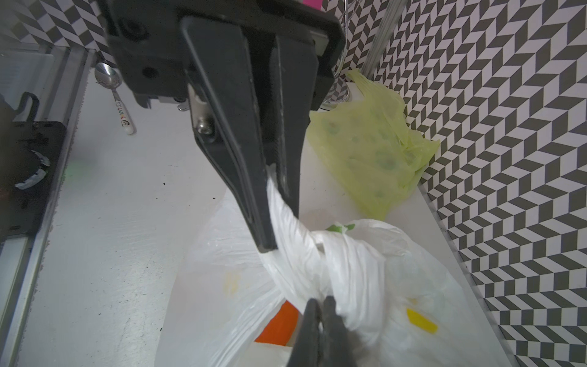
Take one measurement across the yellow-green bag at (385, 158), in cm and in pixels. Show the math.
Actual size ≈ 29.3 cm
Edges: (335, 107), (414, 187)
Size in pixels = √((414 − 335)² + (187 − 107)²) = 112 px
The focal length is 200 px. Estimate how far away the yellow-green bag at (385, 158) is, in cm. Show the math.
Depth = focal length × actual size / size in pixels = 200 × 29.3 / 112 = 52.3 cm
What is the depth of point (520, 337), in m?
0.359
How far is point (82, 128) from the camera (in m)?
0.382
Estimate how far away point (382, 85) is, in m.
0.652
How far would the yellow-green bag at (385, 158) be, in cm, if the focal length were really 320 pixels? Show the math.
Depth = focal length × actual size / size in pixels = 320 × 29.3 / 112 = 83.7 cm
